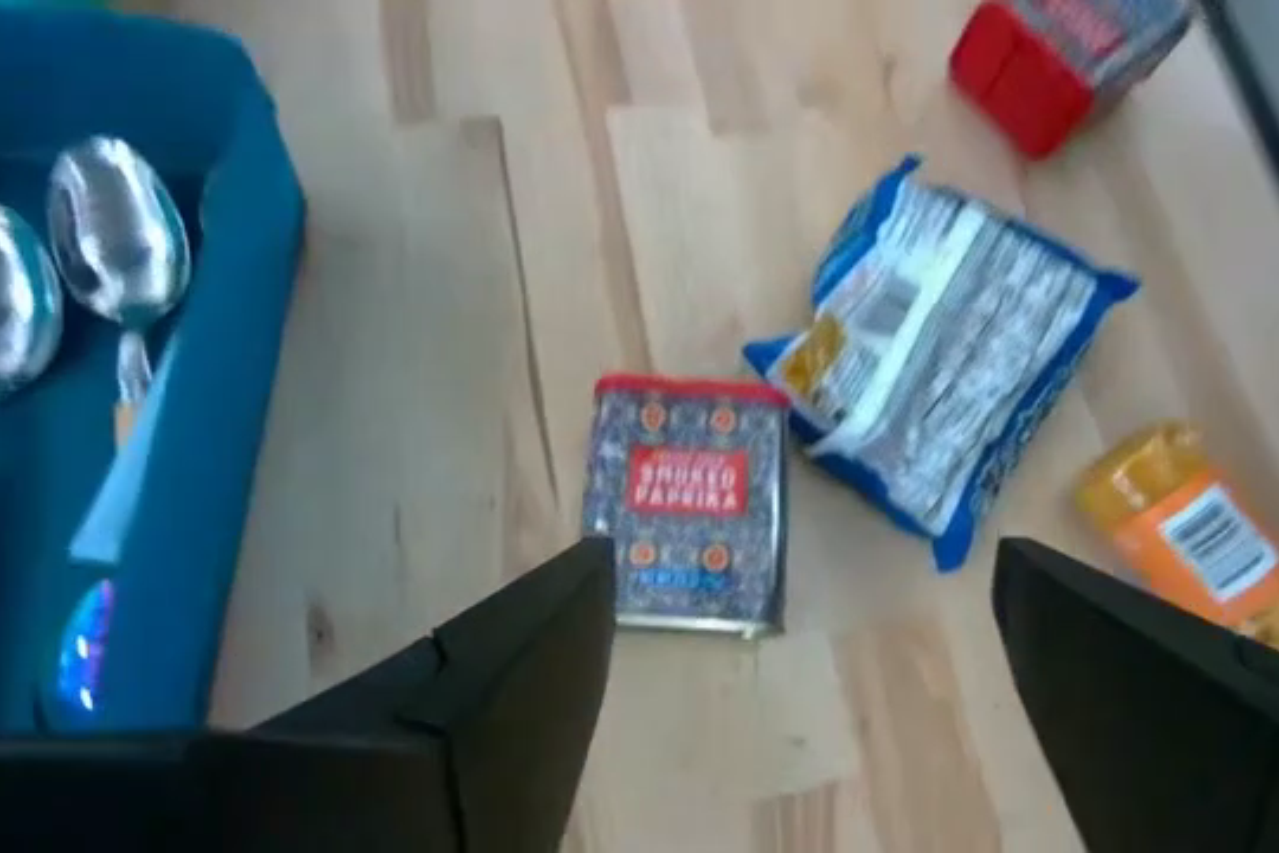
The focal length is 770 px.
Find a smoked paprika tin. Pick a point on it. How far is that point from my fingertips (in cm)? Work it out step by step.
Where the fingertips would meet: pixel (811, 568), depth: about 11.0 cm
Smoked paprika tin: pixel (683, 498), depth: about 24.1 cm
Forward = object depth - fingertip depth = 24.1 - 11.0 = 13.1 cm
Right of the fingertips: about -2.8 cm
Down from the fingertips: about 0.1 cm
Distance = sqrt(forward^2 + right^2 + down^2) = sqrt(13.1^2 + (-2.8)^2 + 0.1^2) = 13.4 cm
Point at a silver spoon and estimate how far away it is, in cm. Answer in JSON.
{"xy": [114, 216], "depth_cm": 26.2}
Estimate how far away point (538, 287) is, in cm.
30.2
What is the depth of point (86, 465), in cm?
25.6
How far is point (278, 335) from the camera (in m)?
0.28
